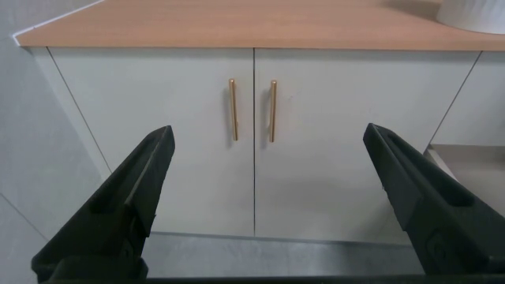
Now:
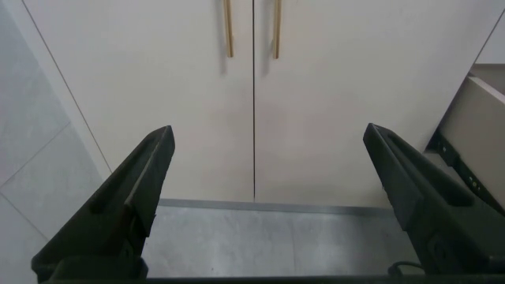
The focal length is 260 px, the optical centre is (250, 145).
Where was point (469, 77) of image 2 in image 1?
[428, 150]
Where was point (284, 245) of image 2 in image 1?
[280, 272]
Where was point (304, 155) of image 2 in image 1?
[297, 203]
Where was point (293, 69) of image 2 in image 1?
[286, 144]
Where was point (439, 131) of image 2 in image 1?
hidden
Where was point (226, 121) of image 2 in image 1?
[231, 178]
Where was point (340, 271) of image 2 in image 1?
out of view
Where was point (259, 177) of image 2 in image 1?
[258, 217]
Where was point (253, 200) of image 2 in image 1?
[253, 234]
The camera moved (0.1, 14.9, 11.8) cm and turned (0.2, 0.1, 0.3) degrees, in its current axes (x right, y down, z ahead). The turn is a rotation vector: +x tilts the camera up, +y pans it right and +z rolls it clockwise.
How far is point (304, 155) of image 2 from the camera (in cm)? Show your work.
In image 1: (297, 203)
Lens distortion: small
With the camera's turn undone = (297, 203) rotated by (-0.2, -0.1, -0.3) degrees = (297, 204)
Shift in y = 204 − 155 = 49 px
Pixels from centre = 204 − 145 = 59 px
Depth = (focal length × move down − pixels from centre × move ahead) / shift = (260 × 14.9 − 59 × 11.8) / 49 = (3874 − 696.2) / 49 = 3177.8 / 49 = 64.9 cm
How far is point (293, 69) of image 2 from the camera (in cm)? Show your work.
In image 1: (286, 144)
Lens distortion: small
With the camera's turn undone = (286, 144) rotated by (-0.2, -0.1, -0.3) degrees = (286, 145)
Shift in y = 145 − 69 = 76 px
Pixels from centre = 145 − 145 = 0 px
Depth = (focal length × move down − pixels from centre × move ahead) / shift = (260 × 14.9 − 0 × 11.8) / 76 = (3874 − 0) / 76 = 3874 / 76 = 51.0 cm
